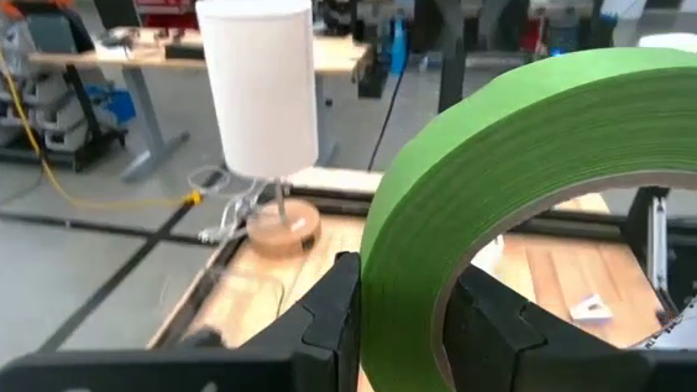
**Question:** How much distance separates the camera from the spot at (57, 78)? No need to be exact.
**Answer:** 2.6 metres

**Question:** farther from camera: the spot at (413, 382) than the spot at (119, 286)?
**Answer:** nope

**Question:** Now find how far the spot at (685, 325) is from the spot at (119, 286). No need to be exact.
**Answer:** 2.1 metres

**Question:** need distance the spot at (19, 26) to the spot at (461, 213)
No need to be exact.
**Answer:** 3.0 metres

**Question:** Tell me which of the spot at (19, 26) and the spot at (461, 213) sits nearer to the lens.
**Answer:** the spot at (461, 213)

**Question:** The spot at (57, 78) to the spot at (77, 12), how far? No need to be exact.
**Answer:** 0.5 metres

